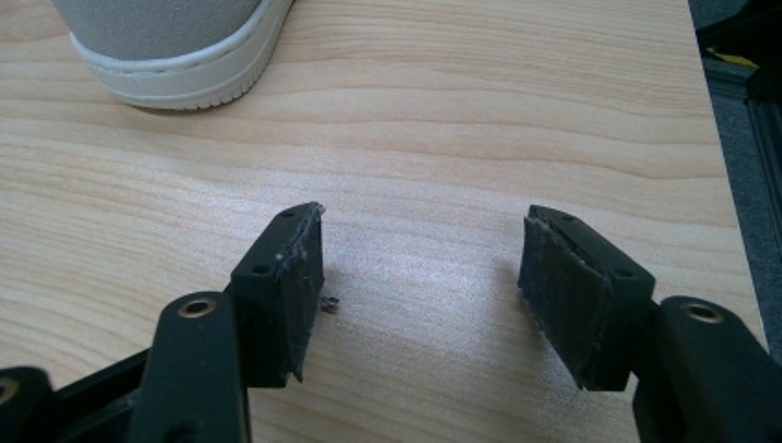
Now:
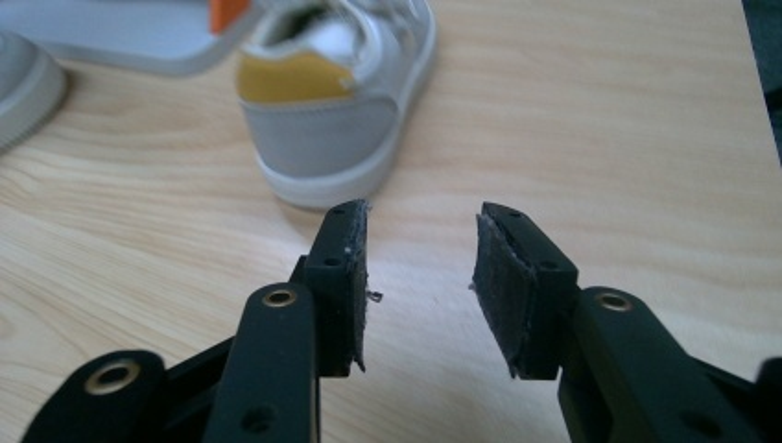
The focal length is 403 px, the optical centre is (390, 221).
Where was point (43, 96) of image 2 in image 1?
out of view
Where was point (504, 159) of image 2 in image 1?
[407, 51]
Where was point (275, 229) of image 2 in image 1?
[112, 138]
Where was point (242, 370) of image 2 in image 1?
on the gripper
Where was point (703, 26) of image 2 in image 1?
out of view
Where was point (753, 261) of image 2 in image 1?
[674, 151]
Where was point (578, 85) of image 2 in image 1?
out of view
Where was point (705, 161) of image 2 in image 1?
[627, 51]
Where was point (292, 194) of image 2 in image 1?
[125, 86]
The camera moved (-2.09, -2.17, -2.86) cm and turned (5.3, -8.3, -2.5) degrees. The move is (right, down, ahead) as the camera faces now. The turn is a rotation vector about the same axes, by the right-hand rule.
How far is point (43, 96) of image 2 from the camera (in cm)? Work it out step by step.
In image 1: out of view, so can't triangulate
Depth by eye ≈ 23.1 cm
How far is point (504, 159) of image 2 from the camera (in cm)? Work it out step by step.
In image 1: (407, 51)
Lens distortion: small
Without the rotation = (407, 51) rotated by (-5.3, 8.3, 2.5) degrees = (471, 93)
Shift in y = 93 - 159 = -66 px
Pixels from centre = 93 - 221 = -128 px
Depth = (focal length × move down - pixels from centre × move ahead) / shift = (403 × (-2.17) - (-128) × (-2.86)) / (-66) = (-874.51 - 366.08) / (-66) = -1240.59 / (-66) = 18.8 cm
